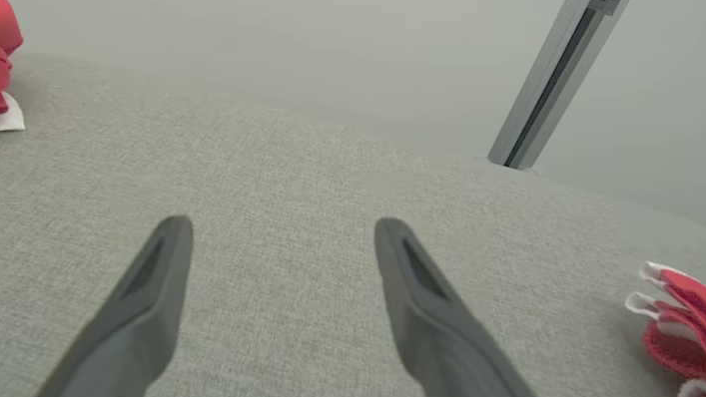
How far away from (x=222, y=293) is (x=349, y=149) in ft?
0.64

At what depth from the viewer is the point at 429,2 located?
63.9cm

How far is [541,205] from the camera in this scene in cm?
38.4

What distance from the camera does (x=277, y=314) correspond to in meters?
0.21

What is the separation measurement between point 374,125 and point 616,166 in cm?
36.1

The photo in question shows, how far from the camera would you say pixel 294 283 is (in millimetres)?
233

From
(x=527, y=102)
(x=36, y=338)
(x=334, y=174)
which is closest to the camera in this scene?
(x=36, y=338)

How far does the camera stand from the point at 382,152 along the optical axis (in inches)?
15.72

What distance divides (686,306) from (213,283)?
0.701ft

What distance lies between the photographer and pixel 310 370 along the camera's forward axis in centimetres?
19.6

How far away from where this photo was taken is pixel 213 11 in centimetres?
65.8

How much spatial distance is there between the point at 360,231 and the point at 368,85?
457 millimetres

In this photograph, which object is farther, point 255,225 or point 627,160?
point 627,160

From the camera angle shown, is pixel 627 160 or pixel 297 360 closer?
pixel 297 360

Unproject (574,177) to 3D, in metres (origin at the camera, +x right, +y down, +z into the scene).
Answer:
(0.330, -0.032, 0.766)

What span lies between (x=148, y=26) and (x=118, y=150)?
0.46m

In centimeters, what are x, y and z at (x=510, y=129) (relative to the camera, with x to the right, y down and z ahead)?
(22.5, -10.0, 72.9)

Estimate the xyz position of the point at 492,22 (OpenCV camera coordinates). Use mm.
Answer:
(178, -228, 648)

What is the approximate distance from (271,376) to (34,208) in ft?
0.49

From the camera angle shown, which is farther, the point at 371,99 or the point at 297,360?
the point at 371,99

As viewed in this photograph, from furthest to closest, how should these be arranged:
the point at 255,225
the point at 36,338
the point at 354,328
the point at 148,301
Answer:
the point at 255,225, the point at 354,328, the point at 36,338, the point at 148,301

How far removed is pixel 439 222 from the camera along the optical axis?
316mm

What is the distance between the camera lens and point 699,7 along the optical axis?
2.076 ft
